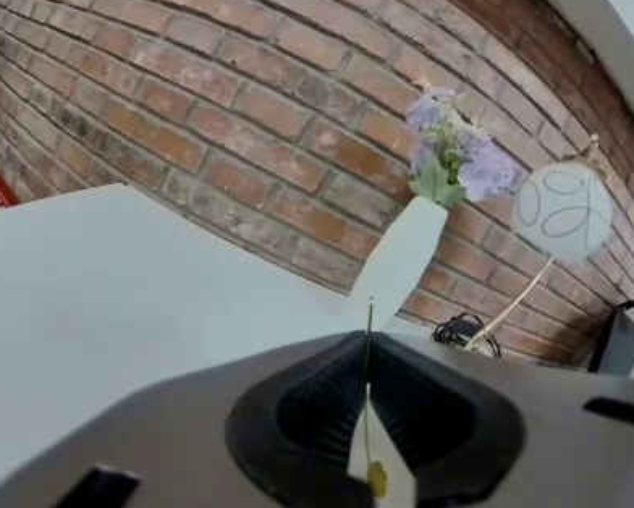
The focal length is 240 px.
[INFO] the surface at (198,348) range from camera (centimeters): 23.8
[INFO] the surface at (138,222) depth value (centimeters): 33.4
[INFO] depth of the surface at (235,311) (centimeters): 30.2
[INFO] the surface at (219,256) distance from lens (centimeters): 37.3
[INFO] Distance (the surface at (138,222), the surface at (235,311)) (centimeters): 20.0
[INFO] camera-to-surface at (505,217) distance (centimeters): 37.0
